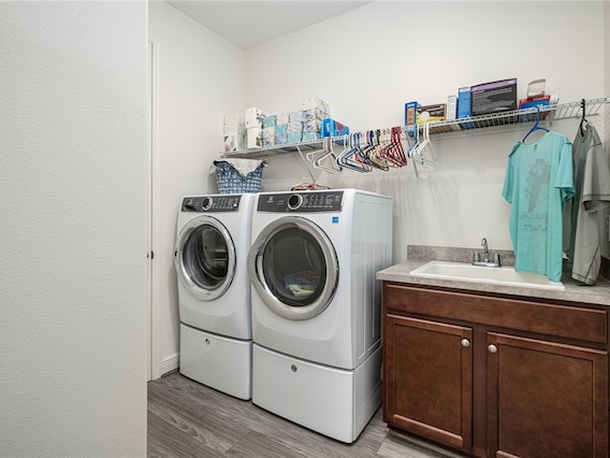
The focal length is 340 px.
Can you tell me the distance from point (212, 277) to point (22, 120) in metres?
1.86

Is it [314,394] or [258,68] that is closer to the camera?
[314,394]

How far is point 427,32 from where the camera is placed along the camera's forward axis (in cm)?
233

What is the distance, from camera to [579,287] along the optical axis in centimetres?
152

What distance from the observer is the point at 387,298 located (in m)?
1.80

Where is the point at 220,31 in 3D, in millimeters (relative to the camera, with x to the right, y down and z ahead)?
(-727, -1688, 2874)

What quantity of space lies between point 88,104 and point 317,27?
2.55 meters

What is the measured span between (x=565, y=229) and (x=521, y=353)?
781 millimetres

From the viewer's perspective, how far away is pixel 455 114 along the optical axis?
2.07 metres

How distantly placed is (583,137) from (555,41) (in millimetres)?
682

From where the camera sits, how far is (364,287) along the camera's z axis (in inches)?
74.2

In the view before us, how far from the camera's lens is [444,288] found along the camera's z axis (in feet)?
5.44

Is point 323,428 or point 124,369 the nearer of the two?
point 124,369

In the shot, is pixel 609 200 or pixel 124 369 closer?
pixel 124 369

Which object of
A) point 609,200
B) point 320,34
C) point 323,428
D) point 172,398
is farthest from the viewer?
point 320,34

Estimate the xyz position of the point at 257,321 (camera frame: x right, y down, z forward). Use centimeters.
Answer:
(-29, 56, 203)

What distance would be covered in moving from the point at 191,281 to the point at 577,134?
2391mm

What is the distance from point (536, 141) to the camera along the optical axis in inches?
77.7

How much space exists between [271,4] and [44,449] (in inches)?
112

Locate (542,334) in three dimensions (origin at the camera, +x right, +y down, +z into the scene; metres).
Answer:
(0.99, 0.44, 1.45)

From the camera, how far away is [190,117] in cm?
267

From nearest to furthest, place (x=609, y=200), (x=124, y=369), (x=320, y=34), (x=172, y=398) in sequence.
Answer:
(x=124, y=369), (x=609, y=200), (x=172, y=398), (x=320, y=34)

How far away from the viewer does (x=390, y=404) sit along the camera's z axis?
5.89 ft
